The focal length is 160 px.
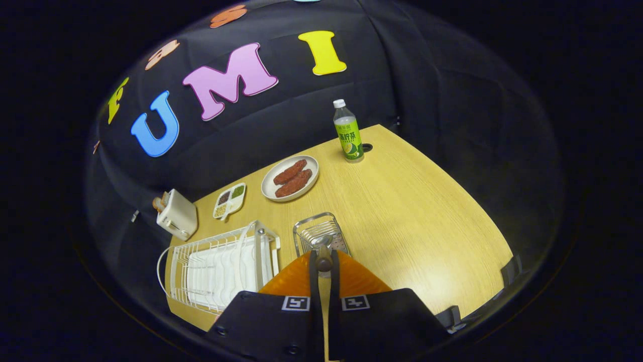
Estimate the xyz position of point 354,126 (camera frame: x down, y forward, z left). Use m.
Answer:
(-0.180, 0.392, -0.073)

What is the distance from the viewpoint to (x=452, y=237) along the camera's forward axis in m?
0.222

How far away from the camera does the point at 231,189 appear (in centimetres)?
58.6

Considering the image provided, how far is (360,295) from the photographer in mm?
67

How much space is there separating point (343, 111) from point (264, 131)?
0.391 metres

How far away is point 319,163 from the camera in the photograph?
1.751 feet

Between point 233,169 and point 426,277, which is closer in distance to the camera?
point 426,277

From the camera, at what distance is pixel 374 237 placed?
0.950 ft

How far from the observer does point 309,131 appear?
0.679 meters

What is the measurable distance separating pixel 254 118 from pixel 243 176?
32.1cm

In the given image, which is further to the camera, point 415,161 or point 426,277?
point 415,161

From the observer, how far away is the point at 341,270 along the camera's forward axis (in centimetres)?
10.2

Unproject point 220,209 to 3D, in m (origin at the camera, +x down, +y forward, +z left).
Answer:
(0.092, 0.515, 0.387)

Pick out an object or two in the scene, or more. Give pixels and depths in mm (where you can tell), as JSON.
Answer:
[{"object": "white dish rack", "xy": [216, 269], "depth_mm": 322}, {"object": "spoon", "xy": [324, 262]}, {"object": "wire basket", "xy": [321, 234]}]

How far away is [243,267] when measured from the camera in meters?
0.313

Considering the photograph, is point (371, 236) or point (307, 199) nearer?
point (371, 236)

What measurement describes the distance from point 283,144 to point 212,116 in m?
0.351

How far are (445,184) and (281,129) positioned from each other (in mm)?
630
